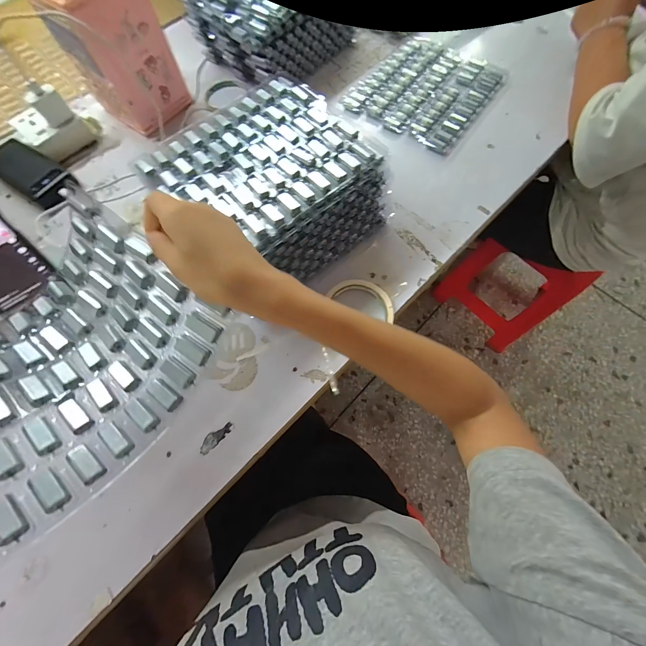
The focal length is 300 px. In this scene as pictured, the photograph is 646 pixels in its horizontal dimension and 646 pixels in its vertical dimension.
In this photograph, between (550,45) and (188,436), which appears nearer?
(188,436)

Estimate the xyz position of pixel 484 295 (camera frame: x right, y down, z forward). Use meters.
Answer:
(0.653, -0.112, 1.208)

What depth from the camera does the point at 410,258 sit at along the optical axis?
0.43 meters

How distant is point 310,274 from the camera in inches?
16.33

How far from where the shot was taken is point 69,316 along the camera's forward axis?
292 millimetres

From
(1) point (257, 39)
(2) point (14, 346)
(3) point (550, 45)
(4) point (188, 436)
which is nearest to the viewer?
(2) point (14, 346)

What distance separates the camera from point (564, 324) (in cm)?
114.0

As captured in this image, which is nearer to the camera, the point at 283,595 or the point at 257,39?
the point at 283,595

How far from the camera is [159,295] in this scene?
254mm

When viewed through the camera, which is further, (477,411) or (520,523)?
(477,411)

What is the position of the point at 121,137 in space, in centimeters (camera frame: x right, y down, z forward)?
(-36.7, -33.6, 54.3)

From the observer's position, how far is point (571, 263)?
2.229ft

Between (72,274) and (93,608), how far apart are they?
1.097 ft

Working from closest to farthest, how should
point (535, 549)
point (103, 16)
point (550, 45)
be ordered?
point (535, 549)
point (103, 16)
point (550, 45)

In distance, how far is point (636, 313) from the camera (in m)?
1.14

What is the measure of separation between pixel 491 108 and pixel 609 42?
19.9 cm

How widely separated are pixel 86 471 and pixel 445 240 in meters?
0.48

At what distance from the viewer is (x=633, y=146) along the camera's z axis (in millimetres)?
426

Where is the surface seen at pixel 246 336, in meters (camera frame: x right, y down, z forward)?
(-0.103, 0.018, 0.400)

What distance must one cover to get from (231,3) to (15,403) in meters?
0.62

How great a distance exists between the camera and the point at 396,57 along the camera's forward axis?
22.43 inches

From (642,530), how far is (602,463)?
0.631 feet

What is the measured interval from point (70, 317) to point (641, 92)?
73.2 cm
